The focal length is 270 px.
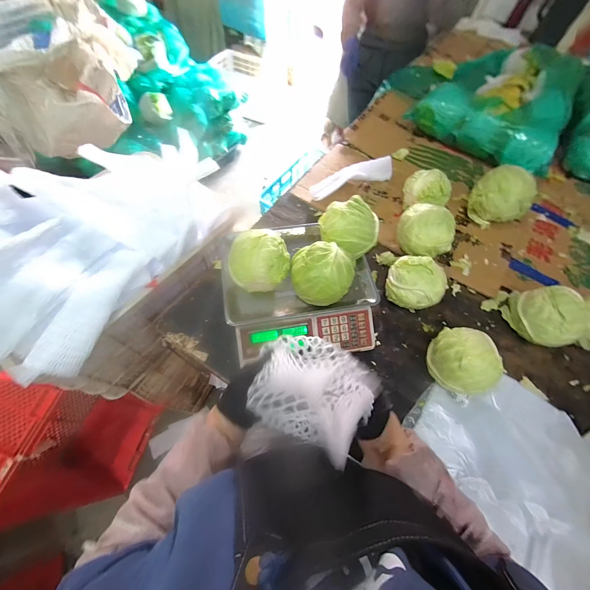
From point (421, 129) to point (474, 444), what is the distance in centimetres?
107.5

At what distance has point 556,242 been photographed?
870 millimetres

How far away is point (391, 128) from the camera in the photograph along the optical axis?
106.0cm

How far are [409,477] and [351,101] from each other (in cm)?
181.0

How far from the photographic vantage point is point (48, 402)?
765 millimetres

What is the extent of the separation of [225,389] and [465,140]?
1.183 m

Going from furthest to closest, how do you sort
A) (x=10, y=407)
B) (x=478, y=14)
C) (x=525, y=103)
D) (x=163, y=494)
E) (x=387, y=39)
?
(x=478, y=14) > (x=387, y=39) > (x=525, y=103) > (x=10, y=407) > (x=163, y=494)

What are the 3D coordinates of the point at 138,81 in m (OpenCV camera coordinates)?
(-0.958, -1.299, 1.618)

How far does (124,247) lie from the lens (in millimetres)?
632

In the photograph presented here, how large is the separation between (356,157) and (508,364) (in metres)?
0.804

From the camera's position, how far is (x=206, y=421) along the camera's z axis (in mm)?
374

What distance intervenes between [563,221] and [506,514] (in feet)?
3.027

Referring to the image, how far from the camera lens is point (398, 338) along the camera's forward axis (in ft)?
2.199

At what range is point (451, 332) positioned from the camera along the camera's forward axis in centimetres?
58.2

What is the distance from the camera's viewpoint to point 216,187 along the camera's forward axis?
2150mm

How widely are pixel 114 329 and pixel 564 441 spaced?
104.4 centimetres

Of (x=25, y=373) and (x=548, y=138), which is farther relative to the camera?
(x=548, y=138)

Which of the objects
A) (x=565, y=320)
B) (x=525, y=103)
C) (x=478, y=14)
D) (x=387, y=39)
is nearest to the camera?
(x=565, y=320)

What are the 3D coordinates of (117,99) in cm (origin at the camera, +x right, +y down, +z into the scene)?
(-69.6, -76.2, 103.1)

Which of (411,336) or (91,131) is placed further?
(91,131)

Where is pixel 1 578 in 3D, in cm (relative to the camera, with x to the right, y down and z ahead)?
(-117.6, 113.5, 102.3)

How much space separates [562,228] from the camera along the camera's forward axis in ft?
2.942

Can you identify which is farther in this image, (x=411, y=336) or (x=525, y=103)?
(x=525, y=103)
